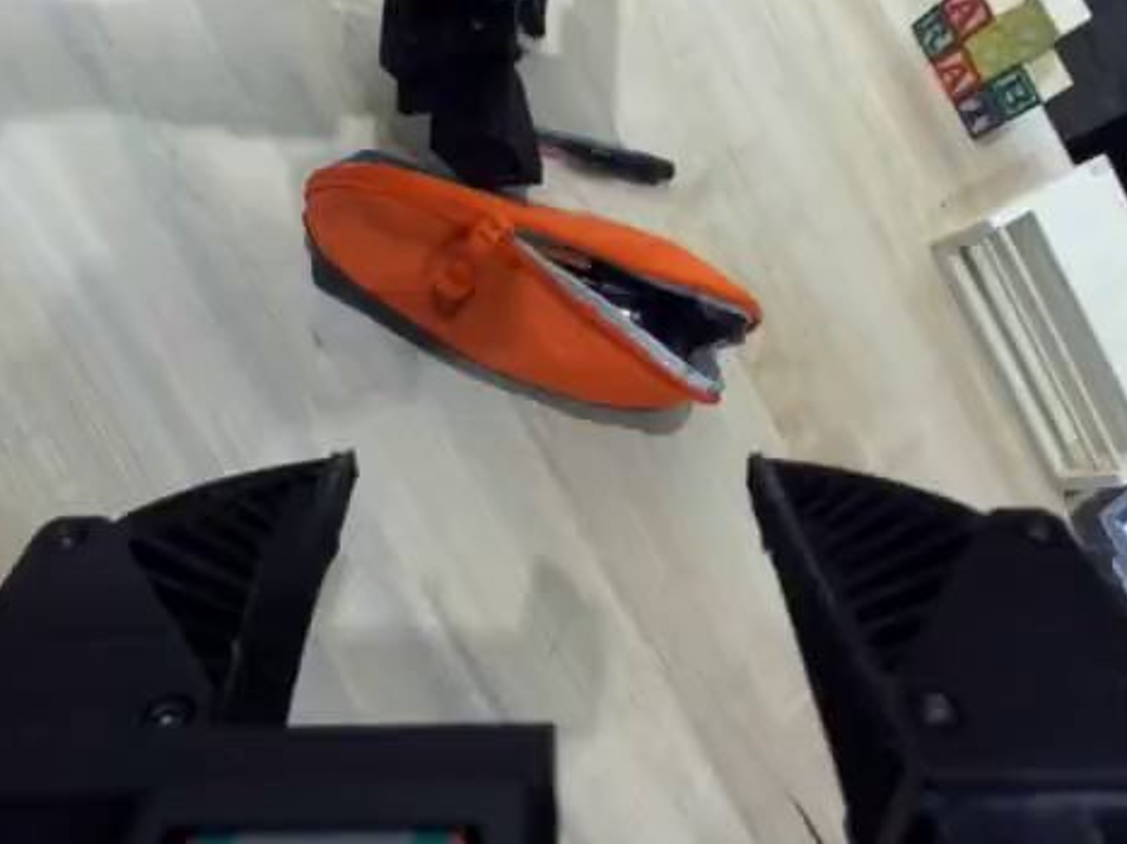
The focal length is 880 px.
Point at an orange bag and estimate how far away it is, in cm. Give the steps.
Location: (563, 297)
Edges: (305, 221), (715, 349)
Apparent span = sqrt((715 - 305)**2 + (349 - 221)**2) = 430 px
Actual span ~ 21.0 cm
Distance = focal length * actual span / apparent span = 880 * 21.0 / 430 = 43.0 cm
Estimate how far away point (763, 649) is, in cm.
50.5
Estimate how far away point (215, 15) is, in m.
0.46
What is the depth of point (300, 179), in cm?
46.3
